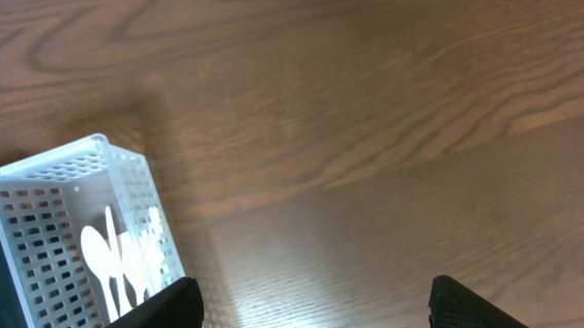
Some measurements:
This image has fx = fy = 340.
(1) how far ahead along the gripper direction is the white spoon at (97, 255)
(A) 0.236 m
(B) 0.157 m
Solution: (A) 0.236 m
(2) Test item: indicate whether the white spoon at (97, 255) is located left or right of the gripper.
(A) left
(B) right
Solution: (A) left
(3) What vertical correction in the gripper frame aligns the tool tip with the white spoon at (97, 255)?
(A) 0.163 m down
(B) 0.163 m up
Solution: (A) 0.163 m down
